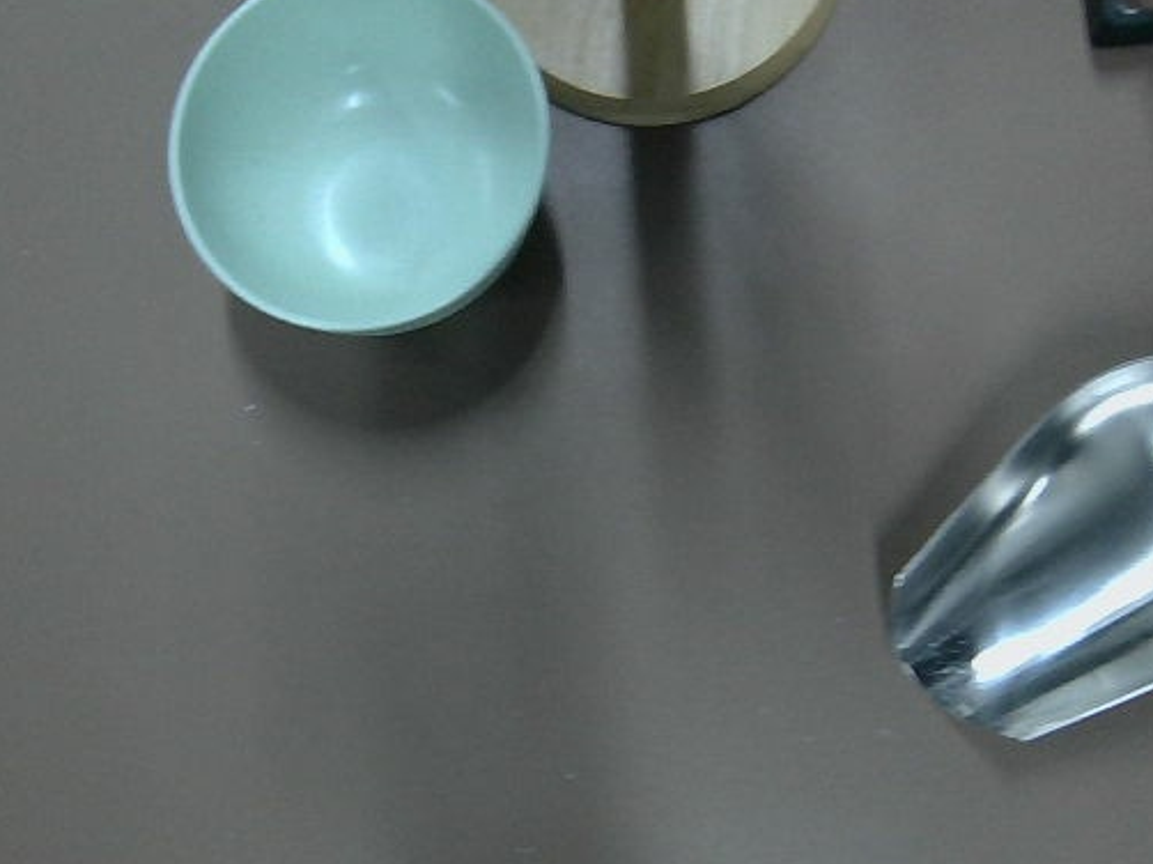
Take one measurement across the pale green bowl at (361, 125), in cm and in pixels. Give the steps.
True size: about 13.2 cm
Edges: (168, 157), (545, 157)
Size in pixels = 545 - 168 = 377 px
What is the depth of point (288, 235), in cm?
40.6
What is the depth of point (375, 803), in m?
0.400
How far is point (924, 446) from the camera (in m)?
0.388
